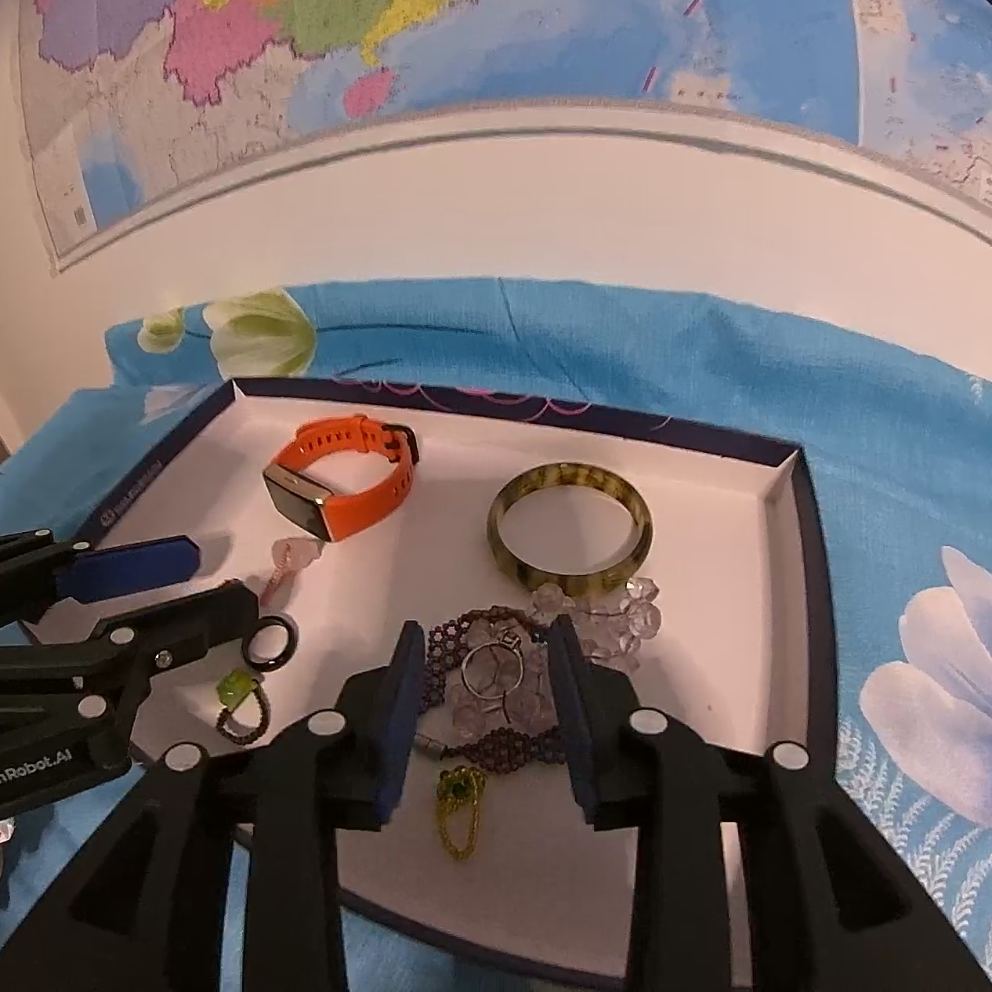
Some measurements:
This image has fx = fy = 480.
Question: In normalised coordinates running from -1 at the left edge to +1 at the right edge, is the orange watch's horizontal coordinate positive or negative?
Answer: negative

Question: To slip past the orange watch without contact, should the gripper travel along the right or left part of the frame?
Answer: right

